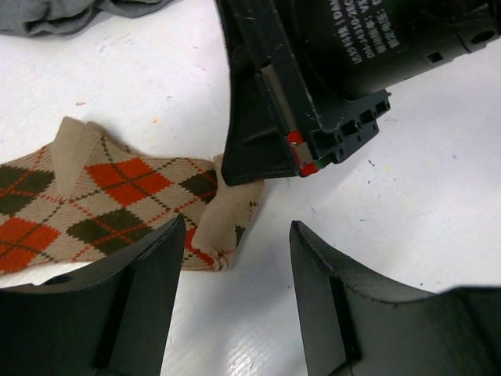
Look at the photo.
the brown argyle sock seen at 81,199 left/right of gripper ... Left
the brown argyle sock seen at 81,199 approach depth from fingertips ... 41 mm
